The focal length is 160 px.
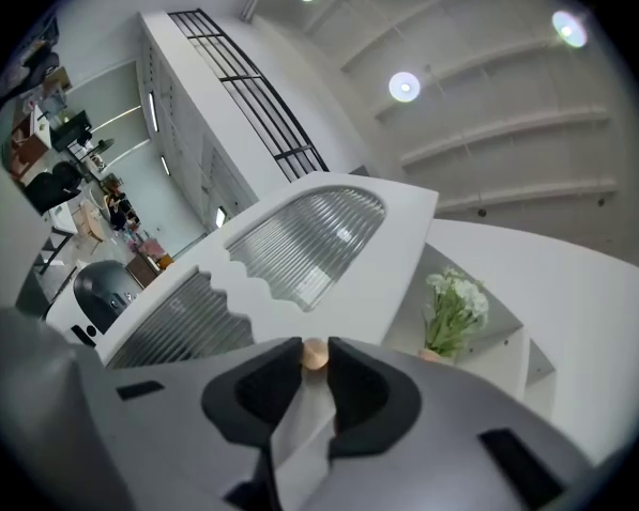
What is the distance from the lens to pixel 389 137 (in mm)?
3416

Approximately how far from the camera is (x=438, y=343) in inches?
9.83

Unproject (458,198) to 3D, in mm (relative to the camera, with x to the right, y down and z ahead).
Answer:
(3705, -1525, 3413)

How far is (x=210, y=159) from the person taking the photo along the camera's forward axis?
212.3cm

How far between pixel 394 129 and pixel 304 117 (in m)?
2.498

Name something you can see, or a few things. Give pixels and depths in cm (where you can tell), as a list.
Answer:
- small copper-coloured knob (314, 354)
- door (306, 243): 21.0 cm

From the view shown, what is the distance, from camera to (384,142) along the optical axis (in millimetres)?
3404

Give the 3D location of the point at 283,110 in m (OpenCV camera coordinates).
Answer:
(-0.543, -2.207, 1.940)

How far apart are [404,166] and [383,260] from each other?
4.962 m

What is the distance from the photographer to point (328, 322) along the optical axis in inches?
5.35

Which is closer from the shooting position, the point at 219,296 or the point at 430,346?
the point at 219,296

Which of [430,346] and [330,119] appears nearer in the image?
[430,346]

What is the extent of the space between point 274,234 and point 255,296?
0.340ft

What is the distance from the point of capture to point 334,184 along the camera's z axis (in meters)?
0.294

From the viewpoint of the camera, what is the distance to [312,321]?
0.138 metres

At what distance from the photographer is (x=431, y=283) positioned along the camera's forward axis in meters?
0.308

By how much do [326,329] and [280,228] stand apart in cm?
16.1

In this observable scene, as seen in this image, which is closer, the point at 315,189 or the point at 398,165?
the point at 315,189
